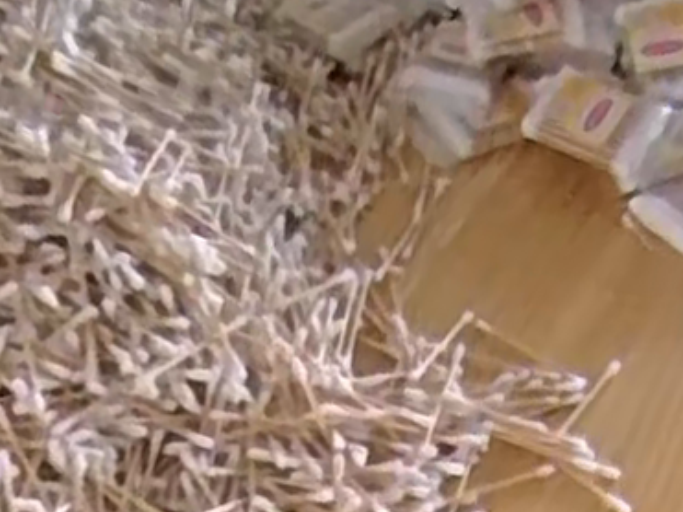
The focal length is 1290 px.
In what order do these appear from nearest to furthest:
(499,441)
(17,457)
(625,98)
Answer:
(17,457), (499,441), (625,98)

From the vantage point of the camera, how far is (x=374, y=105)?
2.914 feet

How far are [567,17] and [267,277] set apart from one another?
1.033 feet

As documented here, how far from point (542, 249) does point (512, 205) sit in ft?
0.131

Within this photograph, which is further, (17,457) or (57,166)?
(57,166)

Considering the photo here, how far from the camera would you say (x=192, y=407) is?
64.4cm

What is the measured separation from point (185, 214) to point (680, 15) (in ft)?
1.270

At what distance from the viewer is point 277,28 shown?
0.936 meters

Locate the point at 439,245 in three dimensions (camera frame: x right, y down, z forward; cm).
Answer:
(6.1, -0.6, 80.4)

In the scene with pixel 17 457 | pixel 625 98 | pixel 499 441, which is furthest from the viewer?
pixel 625 98

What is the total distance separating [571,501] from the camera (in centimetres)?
64.1

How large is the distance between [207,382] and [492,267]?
0.723 ft

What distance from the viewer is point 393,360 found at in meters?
0.725

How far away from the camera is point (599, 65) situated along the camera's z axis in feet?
2.910

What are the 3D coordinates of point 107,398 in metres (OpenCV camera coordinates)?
(-0.105, 0.066, 0.615)

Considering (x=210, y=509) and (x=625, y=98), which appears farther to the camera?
(x=625, y=98)

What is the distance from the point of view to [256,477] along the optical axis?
0.624 meters

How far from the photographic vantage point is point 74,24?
0.756 meters

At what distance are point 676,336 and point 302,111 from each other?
0.956ft

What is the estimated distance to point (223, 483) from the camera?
0.619 m

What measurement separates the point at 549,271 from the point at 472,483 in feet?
0.617

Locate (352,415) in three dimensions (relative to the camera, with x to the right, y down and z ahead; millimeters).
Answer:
(6, 79, 644)
